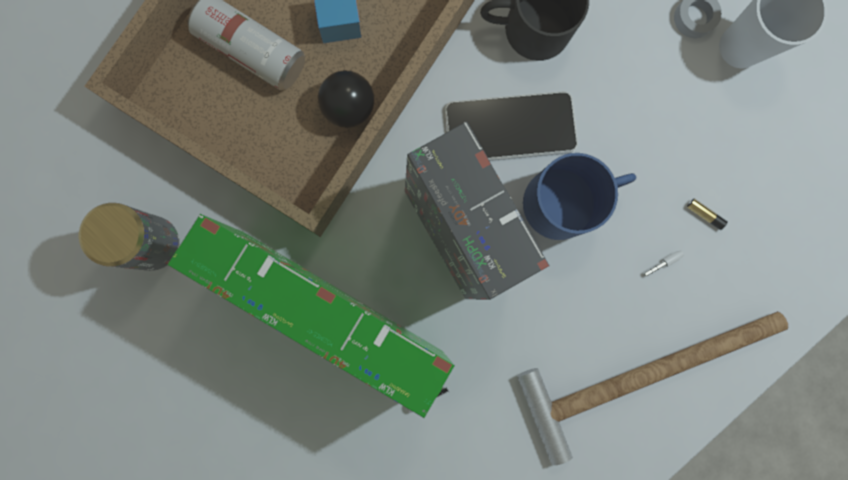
Q: Which object has the greater depth, the box at pixel (470, 215) or the battery at pixel (707, 214)?
1: the box
2: the battery
A: 2
Q: What's the range from the camera to the block at pixel (337, 20)?
1: 45 centimetres
2: 79 centimetres
A: 2
Q: Estimate the distance between the camera and the ball at pixel (346, 99).
1: 326 centimetres
2: 158 centimetres
3: 77 centimetres
A: 3
Q: How far off is the spot at (327, 60) from whoever took this picture?
1: 84 centimetres
2: 177 centimetres
3: 257 centimetres
4: 122 centimetres
A: 1
Q: closer to camera: the spot at (440, 185) or the spot at (428, 217)?
1: the spot at (428, 217)
2: the spot at (440, 185)
A: 2
Q: Give the depth of the spot at (690, 368) relative to the camera.
1: 81 centimetres
2: 48 centimetres
A: 1
Q: So how far away from us is the spot at (585, 222) in this picture?
1: 249 centimetres
2: 83 centimetres
3: 173 centimetres
4: 120 centimetres
A: 2
